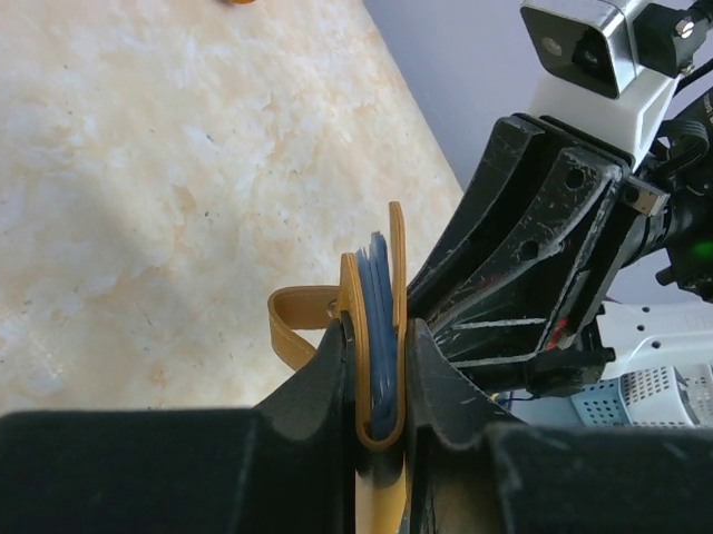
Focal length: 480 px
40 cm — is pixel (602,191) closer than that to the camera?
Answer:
yep
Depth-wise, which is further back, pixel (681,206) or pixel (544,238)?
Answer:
pixel (681,206)
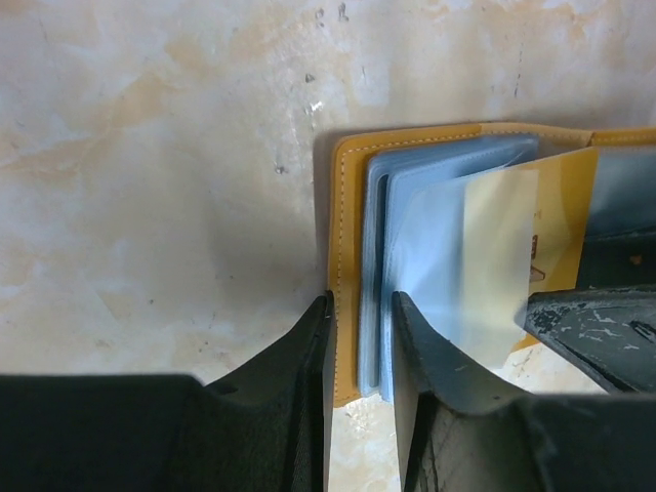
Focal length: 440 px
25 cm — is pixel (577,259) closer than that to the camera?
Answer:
yep
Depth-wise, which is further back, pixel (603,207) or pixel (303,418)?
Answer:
pixel (603,207)
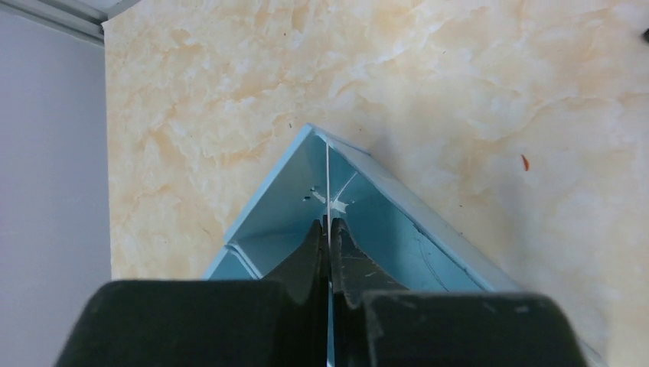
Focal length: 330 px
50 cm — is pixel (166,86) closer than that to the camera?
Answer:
yep
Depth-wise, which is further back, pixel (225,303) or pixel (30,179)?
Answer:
pixel (30,179)
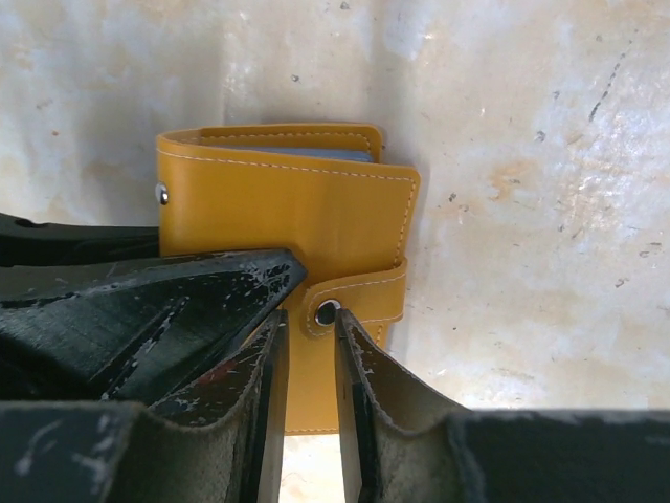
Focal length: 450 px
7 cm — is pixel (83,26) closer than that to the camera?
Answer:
nope
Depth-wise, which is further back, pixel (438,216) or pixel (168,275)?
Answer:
pixel (438,216)
